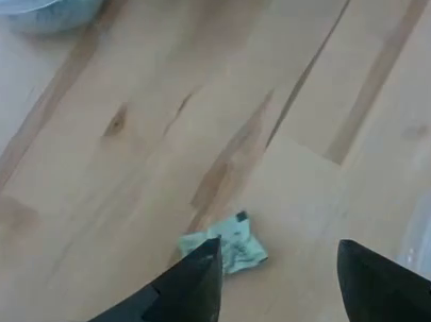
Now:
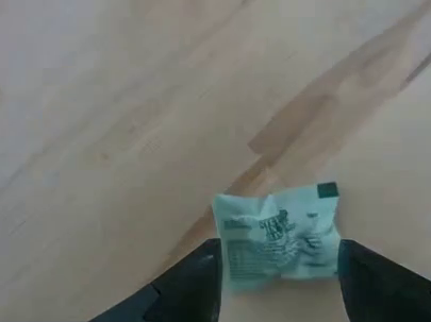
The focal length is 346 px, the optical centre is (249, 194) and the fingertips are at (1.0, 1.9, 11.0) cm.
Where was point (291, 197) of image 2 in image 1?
[222, 225]
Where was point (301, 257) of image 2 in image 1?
[236, 258]
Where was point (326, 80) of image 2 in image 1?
[223, 155]
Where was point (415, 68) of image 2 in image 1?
[270, 135]
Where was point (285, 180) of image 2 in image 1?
[216, 217]
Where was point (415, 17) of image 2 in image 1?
[261, 109]
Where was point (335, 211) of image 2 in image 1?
[249, 227]
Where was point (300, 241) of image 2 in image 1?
[233, 249]
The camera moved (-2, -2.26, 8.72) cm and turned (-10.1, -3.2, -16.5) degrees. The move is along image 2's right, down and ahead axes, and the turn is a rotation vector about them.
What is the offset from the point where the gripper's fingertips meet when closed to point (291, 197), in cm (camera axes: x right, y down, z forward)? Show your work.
In image 1: (222, 225)
Lens distortion: small
Without the rotation = (222, 225) rotated by (10.1, 3.2, 16.5) degrees = (242, 158)
Shift in x = 242 − 291 = -49 px
Pixels from centre = 242 − 249 = -7 px
Depth = (focal length × move right − pixels from centre × move ahead) / shift = (346 × (-2) − (-7) × 8.72) / (-49) = (-692 − (-61.04)) / (-49) = -630.96 / (-49) = 12.9 cm
Right of the camera = (x − centre x) × depth / focal length = (291 − 249) × 12.9 / 346 = 1.6 cm
Down from the camera = (y − centre y) × depth / focal length = (197 − 194) × 12.9 / 346 = 0.1 cm
Offset = (right, down, depth) − fingertips = (1.6, 0.1, 12.9) − (1.0, 1.9, 11.0) = (0.6, -1.8, 1.9) cm
Between the fingers? no
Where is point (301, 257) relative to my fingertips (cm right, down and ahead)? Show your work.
In image 1: (236, 258)
Lens distortion: small
Without the rotation = (236, 258) rotated by (10.1, 3.2, 16.5) degrees = (246, 194)
Shift in y = 194 − 257 = -63 px
Pixels from centre = 194 − 194 = 0 px
Depth = (focal length × move down − pixels from centre × move ahead) / shift = (346 × (-2.26) − 0 × 8.72) / (-63) = (-781.96 − 0) / (-63) = -781.96 / (-63) = 12.4 cm
Right of the camera = (x − centre x) × depth / focal length = (301 − 249) × 12.4 / 346 = 1.9 cm
Down from the camera = (y − centre y) × depth / focal length = (257 − 194) × 12.4 / 346 = 2.3 cm
Offset = (right, down, depth) − fingertips = (1.9, 2.3, 12.4) − (1.0, 1.9, 11.0) = (0.9, 0.4, 1.4) cm
Between the fingers? maybe
